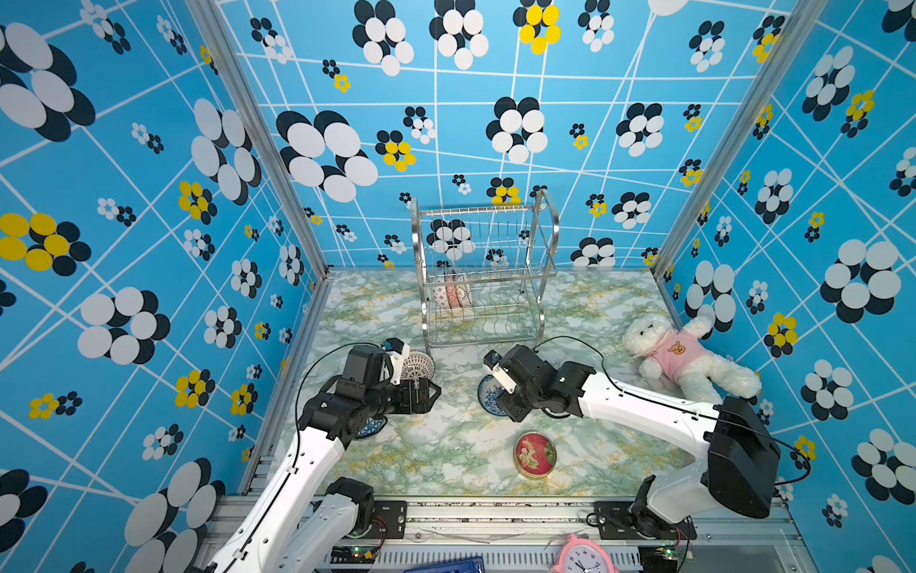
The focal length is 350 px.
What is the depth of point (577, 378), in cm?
58.0
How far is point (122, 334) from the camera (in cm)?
56.5
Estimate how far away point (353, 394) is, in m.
0.58
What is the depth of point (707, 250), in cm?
101.9
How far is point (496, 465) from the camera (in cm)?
82.9
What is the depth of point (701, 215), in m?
1.04
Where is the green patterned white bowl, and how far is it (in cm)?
(439, 292), 98.8 cm
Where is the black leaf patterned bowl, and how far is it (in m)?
(453, 302), 1.002 m
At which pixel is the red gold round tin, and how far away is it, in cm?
(535, 454), 80.6 cm
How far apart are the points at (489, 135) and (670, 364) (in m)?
0.76
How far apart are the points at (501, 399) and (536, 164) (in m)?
0.64
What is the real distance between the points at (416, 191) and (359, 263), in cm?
36.4
